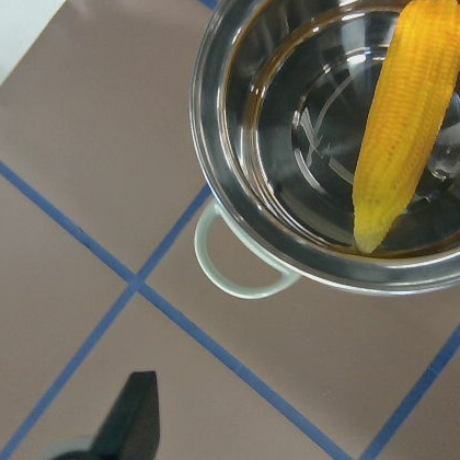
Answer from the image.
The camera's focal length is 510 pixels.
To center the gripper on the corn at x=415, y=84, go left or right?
My answer: right.
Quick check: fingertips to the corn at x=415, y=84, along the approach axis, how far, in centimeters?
Close to 18.8 centimeters.
